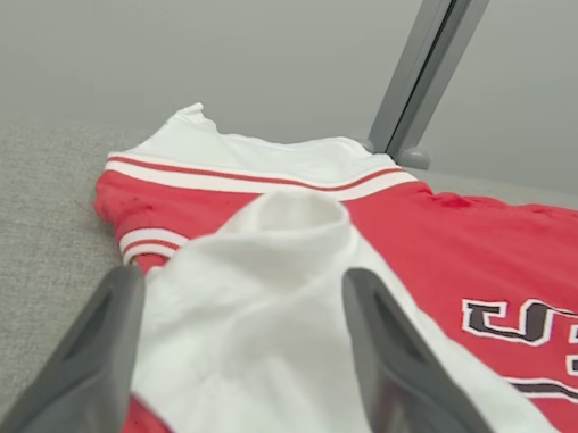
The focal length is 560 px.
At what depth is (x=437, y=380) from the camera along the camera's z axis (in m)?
0.079

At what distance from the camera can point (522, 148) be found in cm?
70.8

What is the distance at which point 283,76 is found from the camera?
61.0cm

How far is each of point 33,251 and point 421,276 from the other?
158 mm

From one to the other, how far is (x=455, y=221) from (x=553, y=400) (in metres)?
0.111

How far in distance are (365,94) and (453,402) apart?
0.586m

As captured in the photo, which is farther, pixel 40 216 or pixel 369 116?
pixel 369 116

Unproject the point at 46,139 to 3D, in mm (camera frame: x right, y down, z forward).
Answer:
(-124, -40, 281)

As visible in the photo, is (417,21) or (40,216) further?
(417,21)

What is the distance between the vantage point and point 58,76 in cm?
57.6

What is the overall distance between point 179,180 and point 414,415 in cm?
19.6

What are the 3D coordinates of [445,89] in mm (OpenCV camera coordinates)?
(176, -145, 648)

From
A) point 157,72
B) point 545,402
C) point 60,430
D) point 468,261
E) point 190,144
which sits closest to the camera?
point 60,430

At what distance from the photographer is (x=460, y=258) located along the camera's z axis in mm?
263

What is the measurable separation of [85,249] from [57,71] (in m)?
0.429

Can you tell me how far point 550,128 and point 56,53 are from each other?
57.0 centimetres

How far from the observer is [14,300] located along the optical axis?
183mm

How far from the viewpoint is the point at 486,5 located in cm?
59.4

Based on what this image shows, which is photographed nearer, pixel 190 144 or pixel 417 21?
pixel 190 144

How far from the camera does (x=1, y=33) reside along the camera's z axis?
21.44 inches

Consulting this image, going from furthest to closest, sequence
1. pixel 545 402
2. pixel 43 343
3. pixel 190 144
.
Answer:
pixel 190 144
pixel 545 402
pixel 43 343

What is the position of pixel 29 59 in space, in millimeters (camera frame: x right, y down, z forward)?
(-266, -161, 563)

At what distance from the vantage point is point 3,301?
0.181 m
